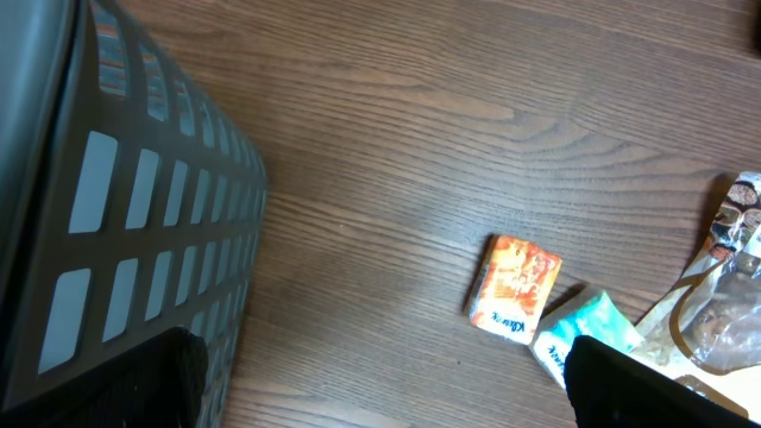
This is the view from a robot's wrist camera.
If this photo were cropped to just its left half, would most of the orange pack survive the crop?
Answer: No.
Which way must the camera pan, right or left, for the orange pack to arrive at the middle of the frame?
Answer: Right.
